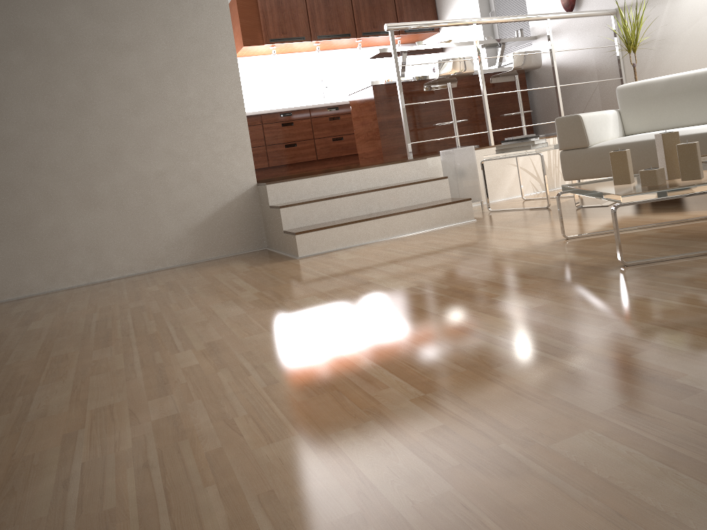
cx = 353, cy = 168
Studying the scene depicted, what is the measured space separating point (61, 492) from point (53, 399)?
61 cm

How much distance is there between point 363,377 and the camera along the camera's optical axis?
4.72ft

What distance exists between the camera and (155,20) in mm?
3953

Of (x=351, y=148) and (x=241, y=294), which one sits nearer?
(x=241, y=294)

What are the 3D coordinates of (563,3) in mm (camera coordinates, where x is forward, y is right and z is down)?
(5939, 2065, -1617)

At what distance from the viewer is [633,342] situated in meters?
1.40

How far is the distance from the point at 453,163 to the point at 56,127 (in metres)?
2.65

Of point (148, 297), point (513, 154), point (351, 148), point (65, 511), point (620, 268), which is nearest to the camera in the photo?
point (65, 511)

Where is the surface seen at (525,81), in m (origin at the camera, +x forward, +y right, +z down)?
(6.62, 1.89, -0.96)

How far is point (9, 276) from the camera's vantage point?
11.7 ft

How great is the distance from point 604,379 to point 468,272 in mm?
1195

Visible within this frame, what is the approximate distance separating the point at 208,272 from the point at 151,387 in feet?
6.25

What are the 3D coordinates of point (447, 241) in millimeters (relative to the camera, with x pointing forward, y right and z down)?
(3276, 507, 395)

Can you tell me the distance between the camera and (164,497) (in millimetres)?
1025

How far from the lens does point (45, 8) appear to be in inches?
146

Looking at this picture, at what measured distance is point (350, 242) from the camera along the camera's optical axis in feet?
11.8

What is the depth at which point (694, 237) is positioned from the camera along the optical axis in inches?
94.9

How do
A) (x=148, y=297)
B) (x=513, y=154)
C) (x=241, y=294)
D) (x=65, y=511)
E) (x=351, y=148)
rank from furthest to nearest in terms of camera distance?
(x=351, y=148) → (x=513, y=154) → (x=148, y=297) → (x=241, y=294) → (x=65, y=511)

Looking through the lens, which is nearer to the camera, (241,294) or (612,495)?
(612,495)

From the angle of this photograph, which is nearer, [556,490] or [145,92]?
[556,490]

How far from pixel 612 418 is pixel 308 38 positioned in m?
6.82

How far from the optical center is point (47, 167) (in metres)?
3.68

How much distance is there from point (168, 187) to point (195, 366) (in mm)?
2374
